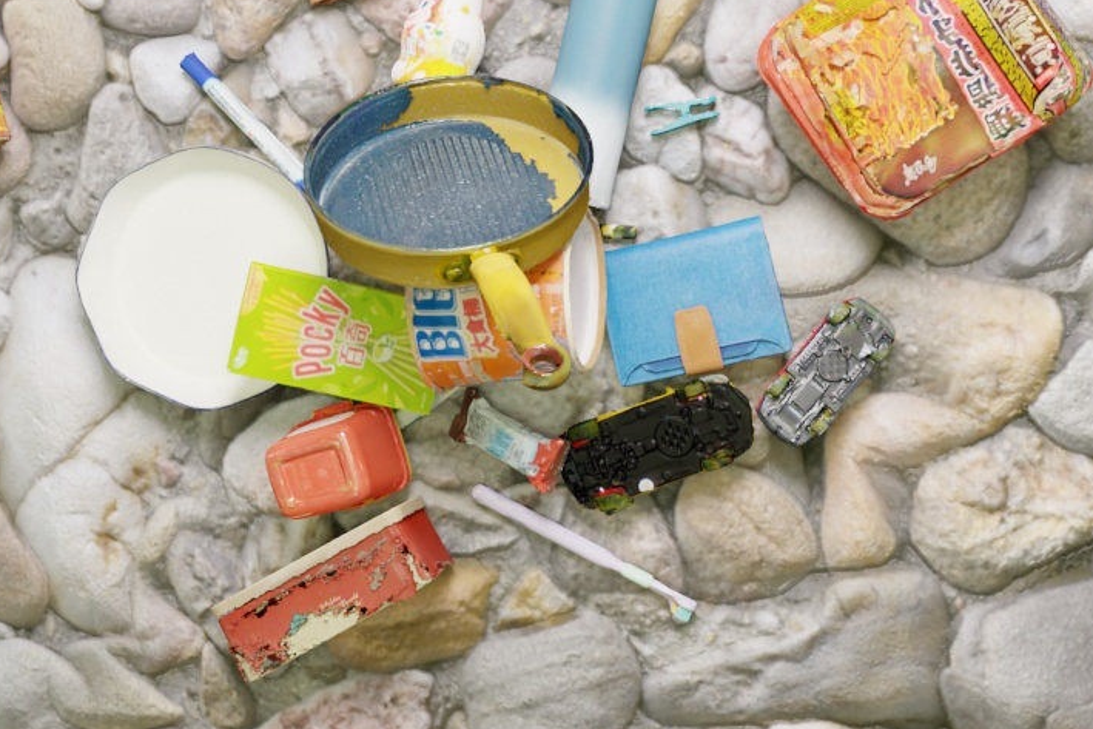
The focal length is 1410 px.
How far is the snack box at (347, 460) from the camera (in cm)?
106.9
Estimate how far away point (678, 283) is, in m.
1.031
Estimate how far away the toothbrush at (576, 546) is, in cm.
107.3
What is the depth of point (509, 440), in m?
1.053
